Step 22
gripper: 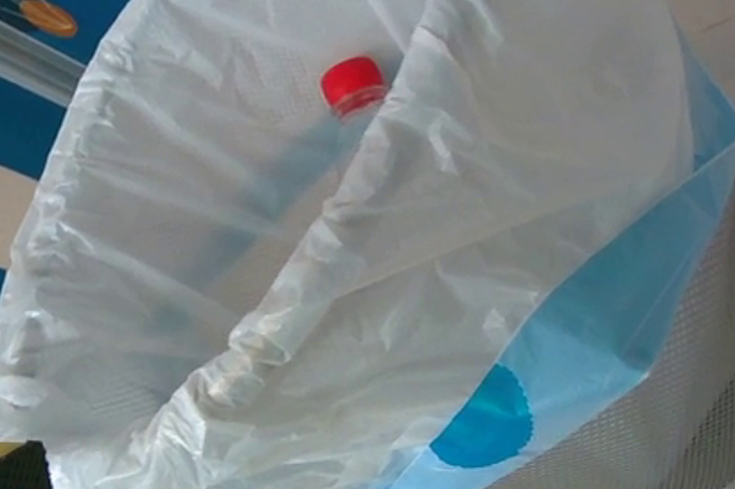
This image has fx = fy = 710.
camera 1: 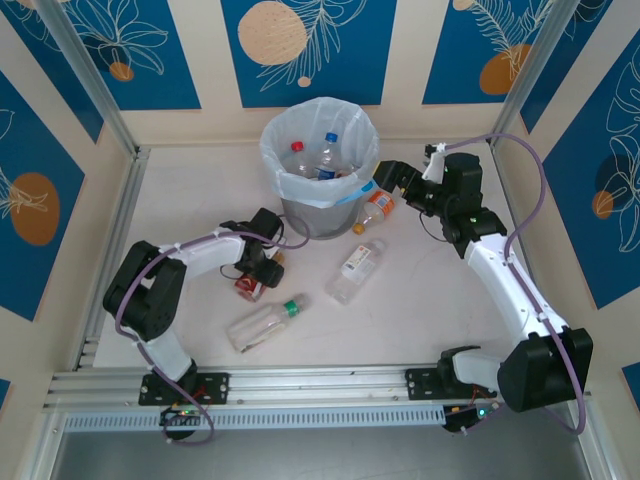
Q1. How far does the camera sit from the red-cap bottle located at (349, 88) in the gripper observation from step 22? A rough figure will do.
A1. Its depth is about 14 inches.

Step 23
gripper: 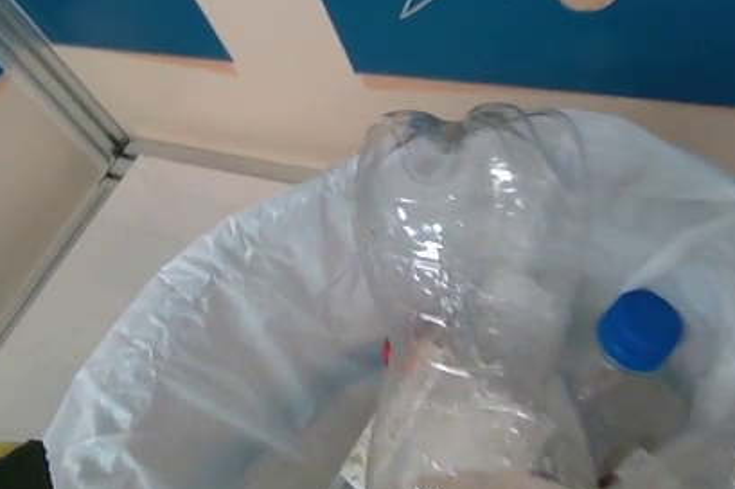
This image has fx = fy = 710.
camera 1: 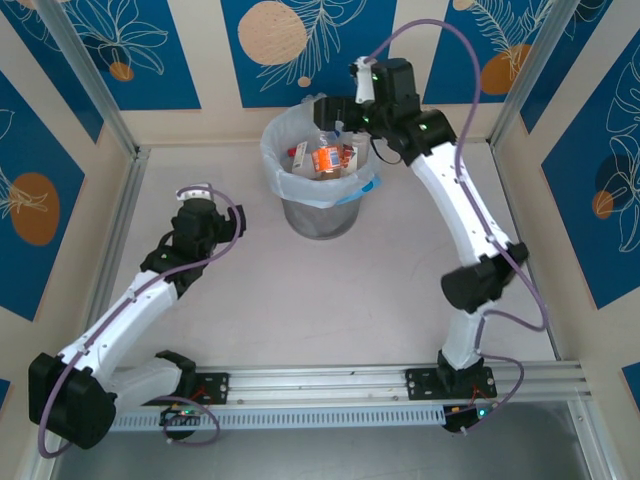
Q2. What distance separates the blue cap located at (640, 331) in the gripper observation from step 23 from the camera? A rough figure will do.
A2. 12 inches.

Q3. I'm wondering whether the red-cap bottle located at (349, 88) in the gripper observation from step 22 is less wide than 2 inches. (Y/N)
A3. Y

